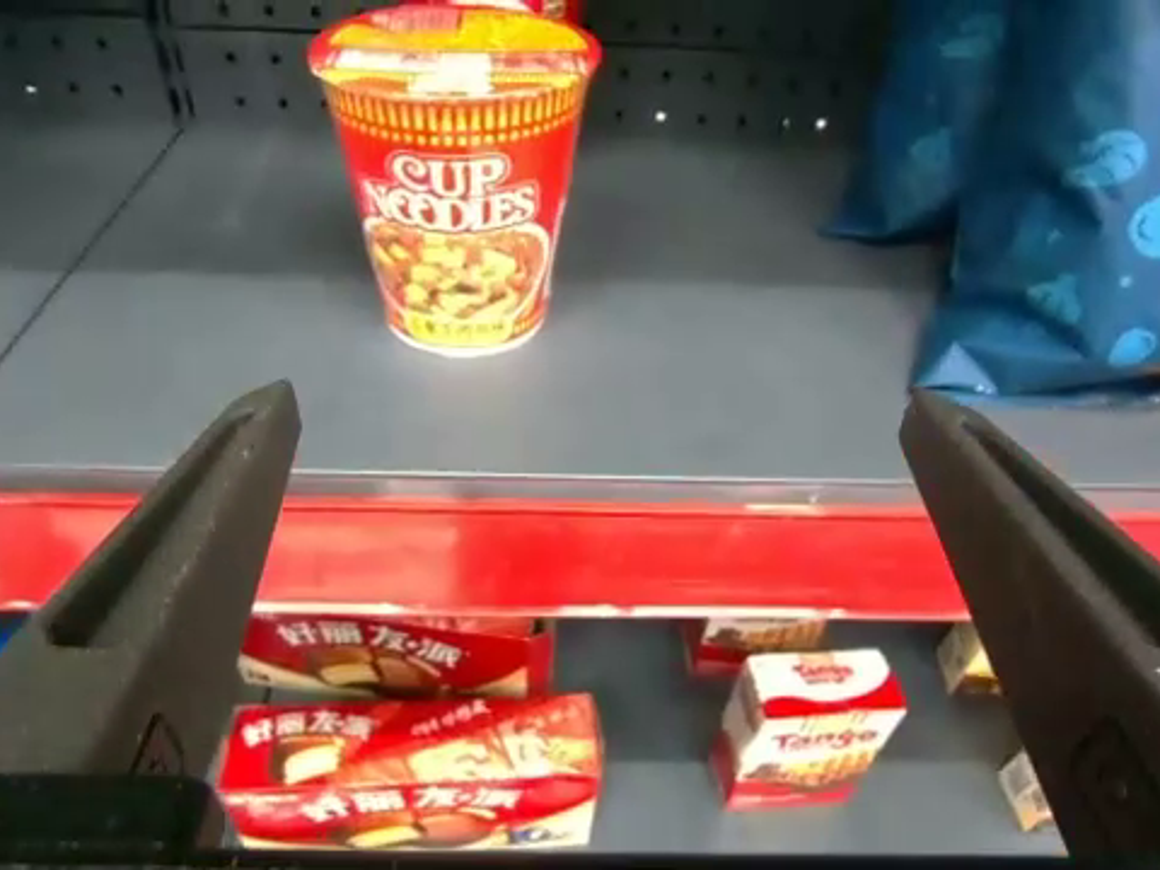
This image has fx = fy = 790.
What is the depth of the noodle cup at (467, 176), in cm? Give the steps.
Physical span: about 7.5 cm
Opposite edges: (344, 150), (566, 198)
Span in pixels = sqrt((566 - 344)^2 + (198 - 150)^2) = 227 px
Depth = focal length * physical span / span in pixels = 790 * 7.5 / 227 = 26.1 cm
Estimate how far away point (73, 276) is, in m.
0.342
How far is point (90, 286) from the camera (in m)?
0.337
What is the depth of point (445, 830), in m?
0.530
